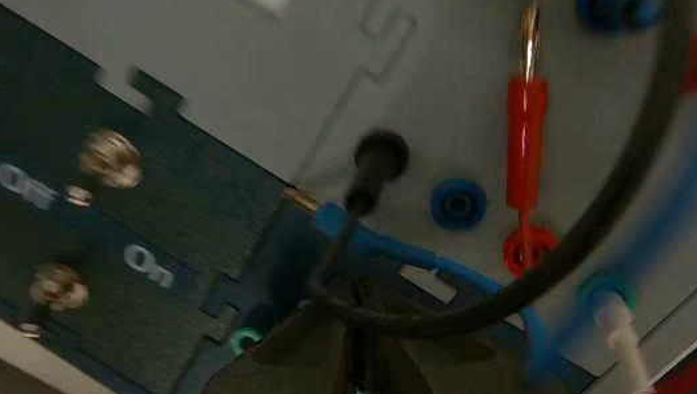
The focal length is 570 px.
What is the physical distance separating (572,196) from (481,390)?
0.076m

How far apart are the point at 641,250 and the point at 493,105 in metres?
0.052

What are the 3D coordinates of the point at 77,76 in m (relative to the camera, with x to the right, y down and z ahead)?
(-0.077, -0.034, 0.157)

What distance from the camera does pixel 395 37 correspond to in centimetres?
13.5

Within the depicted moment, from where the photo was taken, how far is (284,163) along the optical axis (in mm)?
154

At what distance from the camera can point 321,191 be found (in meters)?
0.154

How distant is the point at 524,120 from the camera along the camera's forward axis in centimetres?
13.0

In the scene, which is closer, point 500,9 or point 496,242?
point 500,9

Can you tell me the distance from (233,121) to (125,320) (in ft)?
0.274

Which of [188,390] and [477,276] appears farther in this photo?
[188,390]

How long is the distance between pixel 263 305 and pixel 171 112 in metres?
0.064

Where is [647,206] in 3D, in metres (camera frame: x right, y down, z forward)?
(0.072, 0.002, 0.139)

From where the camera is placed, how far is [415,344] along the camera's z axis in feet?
0.319

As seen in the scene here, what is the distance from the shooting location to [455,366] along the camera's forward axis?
0.088m

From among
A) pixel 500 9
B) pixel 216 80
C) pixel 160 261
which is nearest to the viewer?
pixel 500 9

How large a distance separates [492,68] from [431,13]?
19 mm

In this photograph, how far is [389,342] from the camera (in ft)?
0.339

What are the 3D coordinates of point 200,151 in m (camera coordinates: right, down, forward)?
(-0.042, -0.013, 0.157)

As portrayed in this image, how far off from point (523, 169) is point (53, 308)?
0.502ft

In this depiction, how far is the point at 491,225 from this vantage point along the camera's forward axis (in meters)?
0.148

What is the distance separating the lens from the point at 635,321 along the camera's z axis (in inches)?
5.95

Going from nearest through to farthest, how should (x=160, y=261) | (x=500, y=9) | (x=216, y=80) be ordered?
(x=500, y=9)
(x=216, y=80)
(x=160, y=261)

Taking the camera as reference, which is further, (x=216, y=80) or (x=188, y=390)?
(x=188, y=390)
